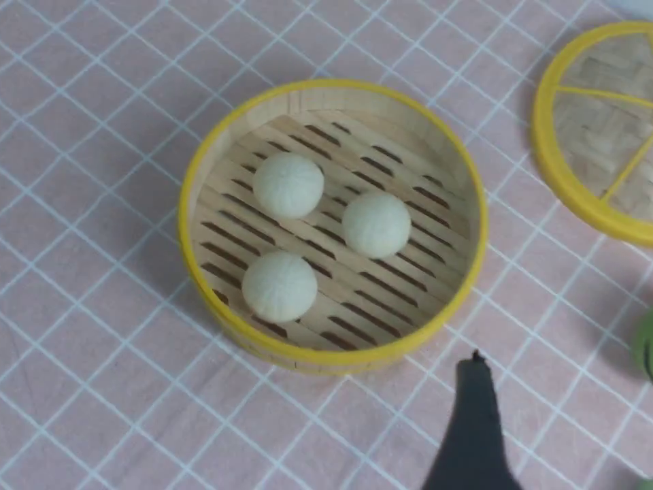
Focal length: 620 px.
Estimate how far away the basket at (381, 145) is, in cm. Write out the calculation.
Actual span ≈ 21.7 cm
Edges: (203, 297), (465, 149)
Apparent span = sqrt((465 - 203)^2 + (297 - 149)^2) = 301 px
Depth = focal length * actual span / apparent span = 620 * 21.7 / 301 = 44.7 cm
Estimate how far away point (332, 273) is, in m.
0.459
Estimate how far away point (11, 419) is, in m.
0.431
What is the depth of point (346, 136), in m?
0.494
